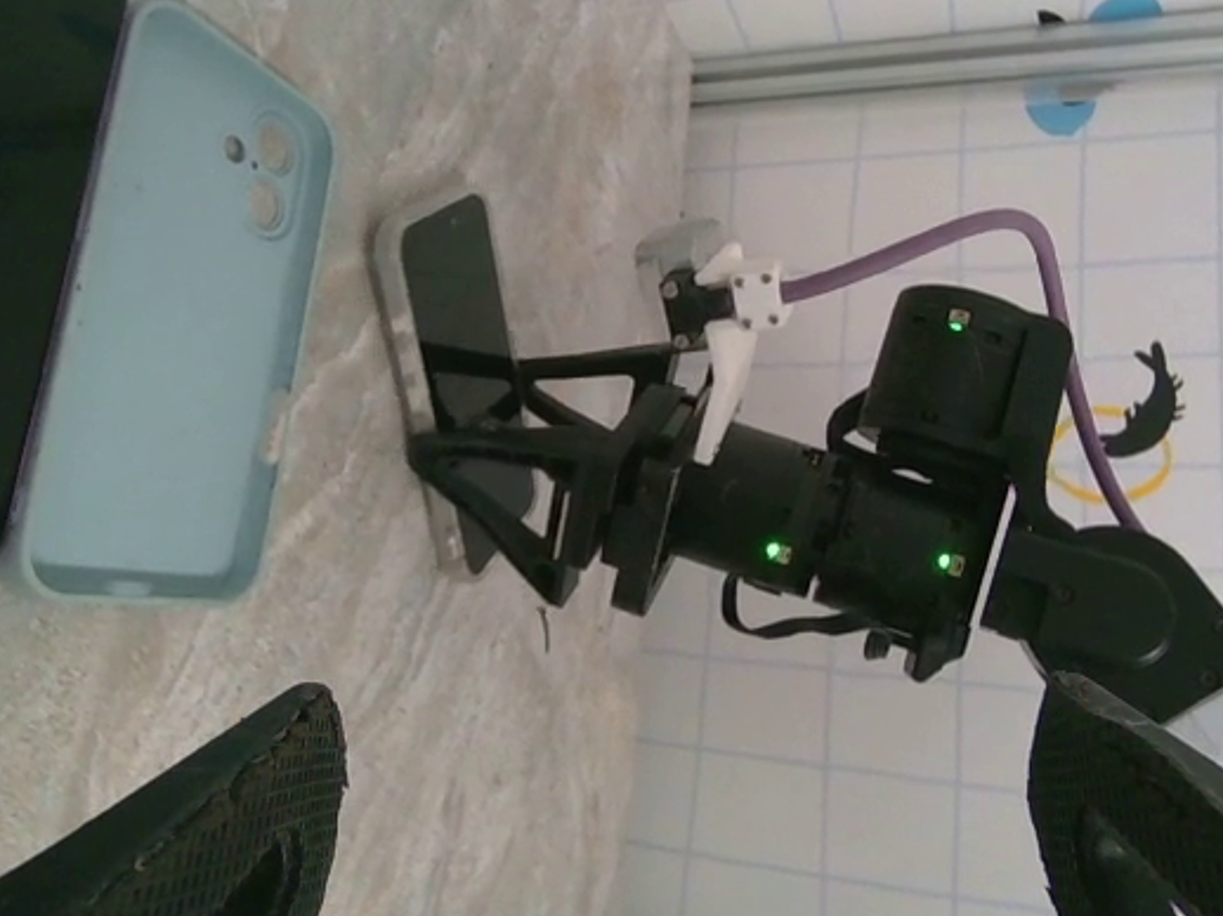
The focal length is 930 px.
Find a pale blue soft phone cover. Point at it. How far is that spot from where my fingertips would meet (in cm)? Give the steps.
Where the fingertips would meet: pixel (688, 729), depth ≈ 9.6 cm
Pale blue soft phone cover: pixel (161, 428), depth ≈ 24.1 cm
Forward = object depth - fingertip depth = 24.1 - 9.6 = 14.5 cm
Right of the fingertips ≈ -13.6 cm
Down from the fingertips ≈ -2.8 cm
Total distance = √(forward² + right² + down²) = √(14.5² + (-13.6)² + (-2.8)²) = 20.1 cm
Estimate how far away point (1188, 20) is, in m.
0.628
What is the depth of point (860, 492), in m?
0.327
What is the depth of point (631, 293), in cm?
57.7
